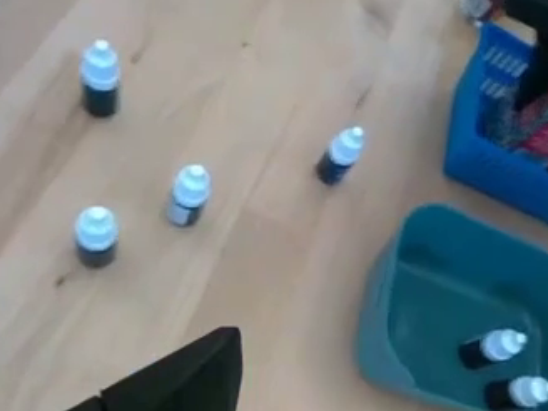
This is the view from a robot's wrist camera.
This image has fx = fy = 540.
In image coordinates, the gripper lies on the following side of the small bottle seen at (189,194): right.
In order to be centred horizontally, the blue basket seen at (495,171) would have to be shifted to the left.
